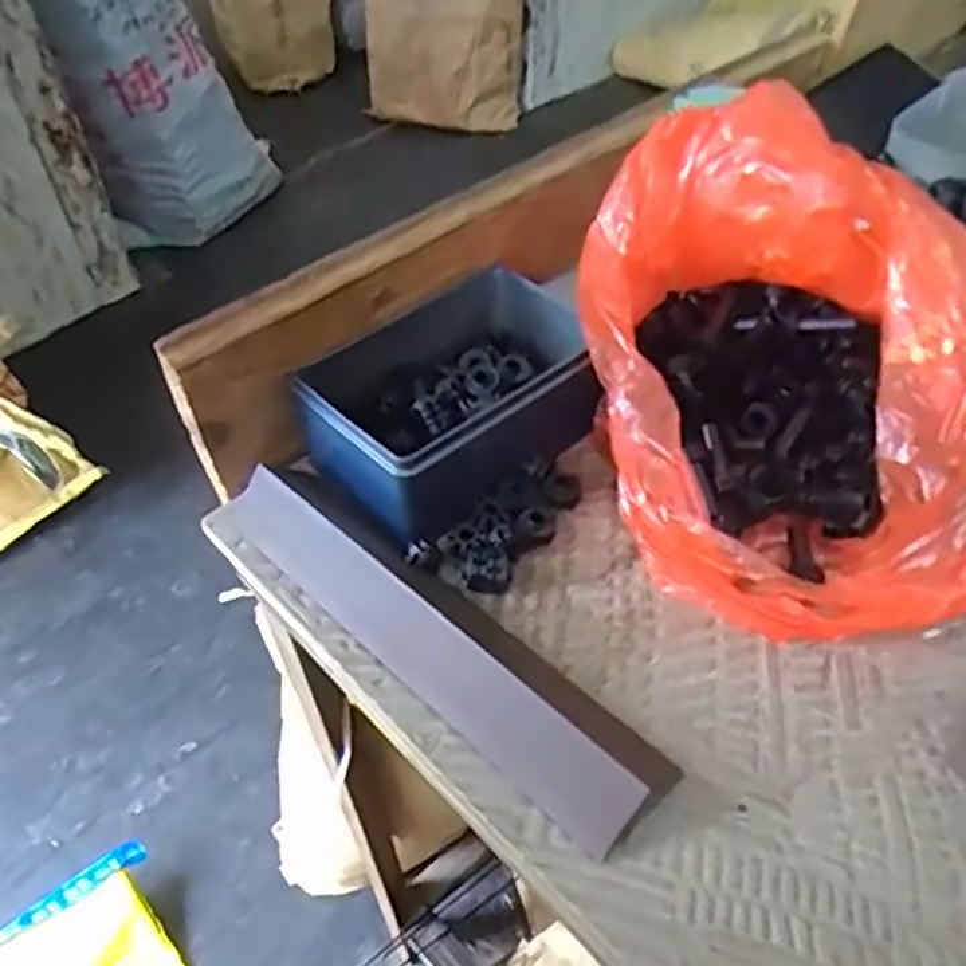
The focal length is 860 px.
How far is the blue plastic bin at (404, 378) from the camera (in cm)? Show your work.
Endpoints: (313, 465), (578, 318)
True size: about 15.8 cm
Size in pixels = sqrt((578 - 313)^2 + (465 - 318)^2) = 303 px
Depth = focal length * true size / size in pixels = 860 * 15.8 / 303 = 44.8 cm
